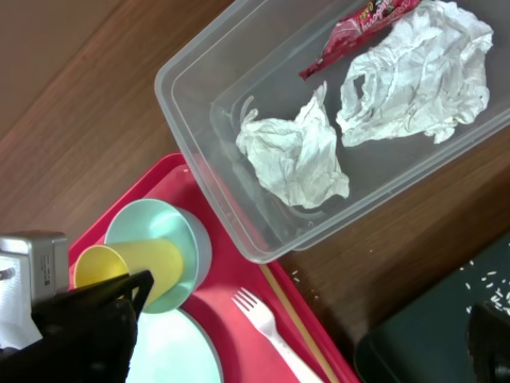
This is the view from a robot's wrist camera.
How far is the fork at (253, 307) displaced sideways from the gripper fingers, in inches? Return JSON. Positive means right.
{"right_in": -2}
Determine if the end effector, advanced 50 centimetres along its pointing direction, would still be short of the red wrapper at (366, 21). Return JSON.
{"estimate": false}
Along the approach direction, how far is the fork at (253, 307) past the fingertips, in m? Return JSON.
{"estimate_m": 0.20}
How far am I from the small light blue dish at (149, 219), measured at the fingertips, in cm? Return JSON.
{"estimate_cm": 33}
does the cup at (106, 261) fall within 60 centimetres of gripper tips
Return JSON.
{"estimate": true}
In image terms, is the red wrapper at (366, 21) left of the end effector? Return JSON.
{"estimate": false}
